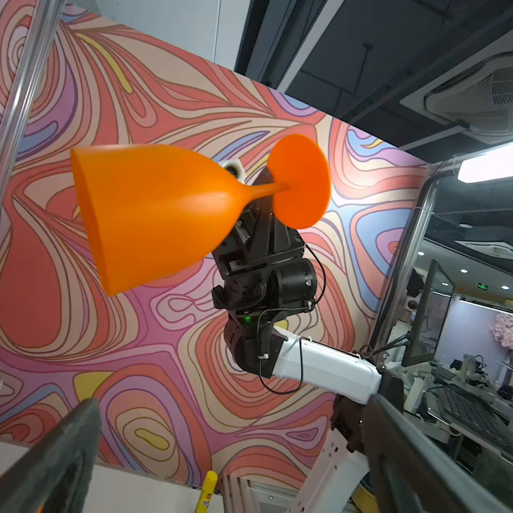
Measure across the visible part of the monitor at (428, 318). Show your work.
Physical span ~ 22.3 cm
Edges: (416, 363), (443, 271)
Span in pixels = sqrt((443 - 416)**2 + (363 - 271)**2) = 96 px
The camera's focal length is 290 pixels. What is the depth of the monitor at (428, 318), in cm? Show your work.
Depth = focal length * physical span / span in pixels = 290 * 22.3 / 96 = 67.4 cm
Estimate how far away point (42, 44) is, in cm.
64.5
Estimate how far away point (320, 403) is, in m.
0.784
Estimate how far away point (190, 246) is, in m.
0.175
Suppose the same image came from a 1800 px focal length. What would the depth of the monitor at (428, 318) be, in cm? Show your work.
Depth = focal length * physical span / span in pixels = 1800 * 22.3 / 96 = 418.1 cm
